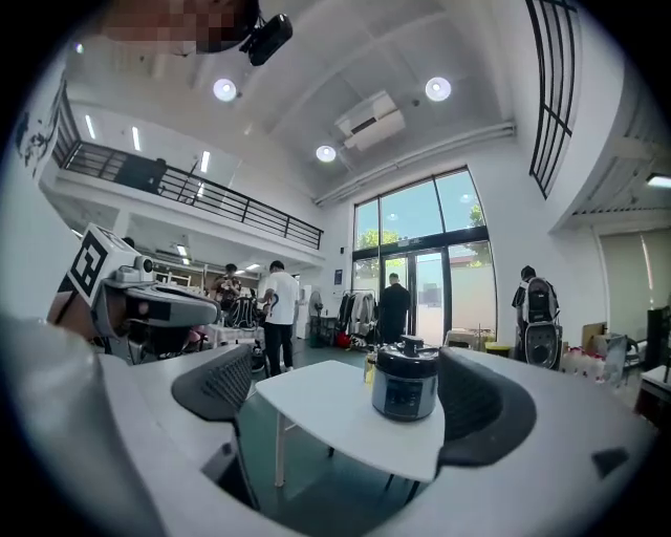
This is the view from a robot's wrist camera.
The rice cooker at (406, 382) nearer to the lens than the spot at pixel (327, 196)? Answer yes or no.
Yes.
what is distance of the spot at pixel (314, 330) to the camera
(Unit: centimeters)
530.3cm.
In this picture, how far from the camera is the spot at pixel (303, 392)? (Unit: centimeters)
72.9cm.
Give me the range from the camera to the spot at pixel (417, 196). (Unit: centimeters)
446.0cm.
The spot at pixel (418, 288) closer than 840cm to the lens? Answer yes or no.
Yes.
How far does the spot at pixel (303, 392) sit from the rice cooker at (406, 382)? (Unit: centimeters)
56.9cm.
